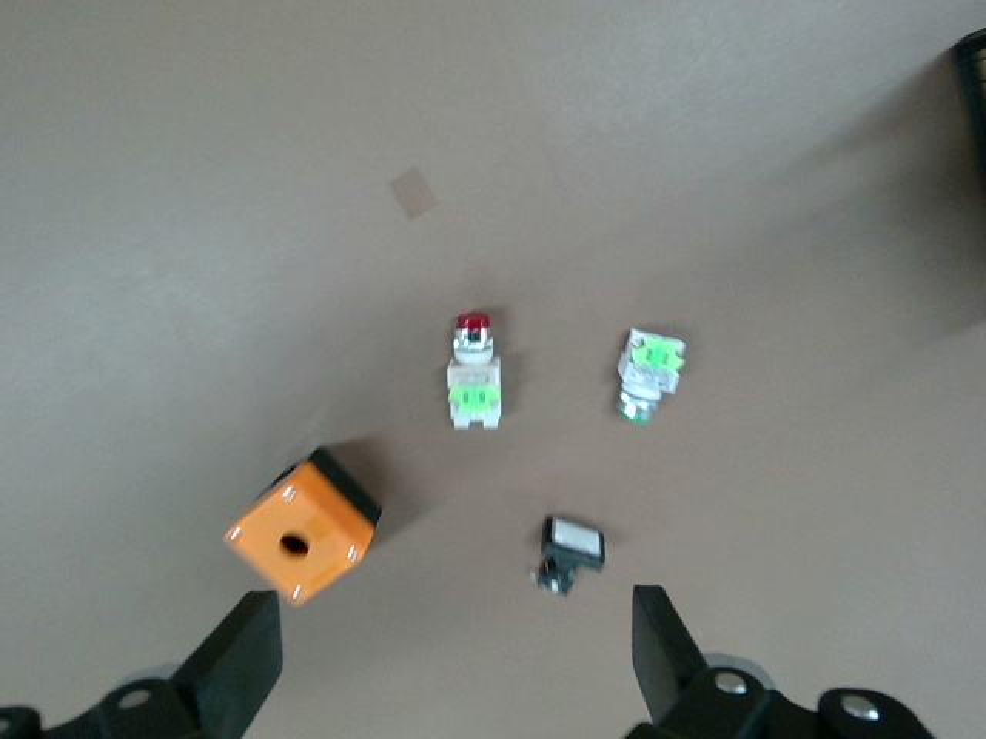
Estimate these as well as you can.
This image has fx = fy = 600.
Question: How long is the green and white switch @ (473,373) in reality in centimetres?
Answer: 8.0 cm.

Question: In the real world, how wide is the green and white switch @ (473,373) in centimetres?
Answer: 3.7 cm.

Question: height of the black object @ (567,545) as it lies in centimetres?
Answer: 3.3 cm.

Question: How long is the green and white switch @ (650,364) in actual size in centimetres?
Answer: 6.6 cm.

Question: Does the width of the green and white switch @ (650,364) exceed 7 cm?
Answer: No.

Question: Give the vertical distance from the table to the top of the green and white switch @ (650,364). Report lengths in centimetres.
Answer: 2.7 cm.

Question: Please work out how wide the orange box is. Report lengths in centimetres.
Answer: 9.3 cm.

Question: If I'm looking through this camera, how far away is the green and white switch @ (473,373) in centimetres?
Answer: 42.5 cm.

